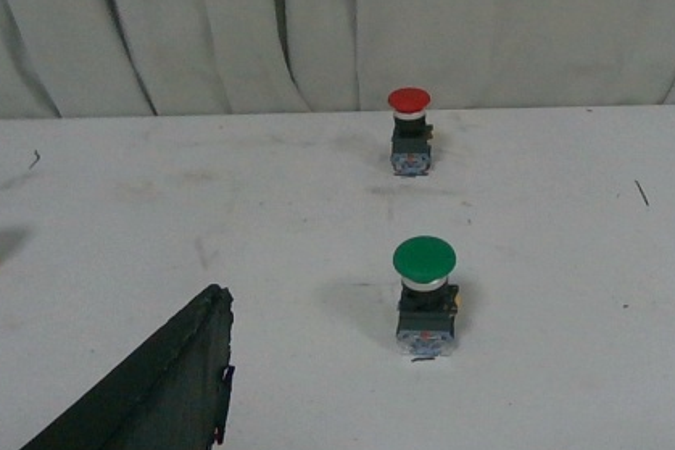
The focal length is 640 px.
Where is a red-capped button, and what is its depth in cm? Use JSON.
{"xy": [408, 99], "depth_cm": 57.1}
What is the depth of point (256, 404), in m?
0.39
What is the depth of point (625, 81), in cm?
67.8
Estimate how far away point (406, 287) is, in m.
0.38
